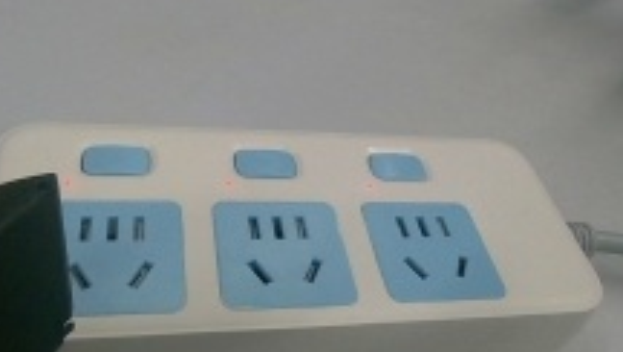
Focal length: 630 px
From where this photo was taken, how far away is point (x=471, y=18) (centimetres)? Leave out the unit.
34.5
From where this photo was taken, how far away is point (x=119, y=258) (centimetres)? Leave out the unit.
15.5
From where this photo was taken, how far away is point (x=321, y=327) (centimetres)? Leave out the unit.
15.3
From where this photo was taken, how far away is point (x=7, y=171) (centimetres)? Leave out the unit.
16.7
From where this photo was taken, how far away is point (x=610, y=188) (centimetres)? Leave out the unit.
26.2
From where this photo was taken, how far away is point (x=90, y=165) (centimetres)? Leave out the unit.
17.4
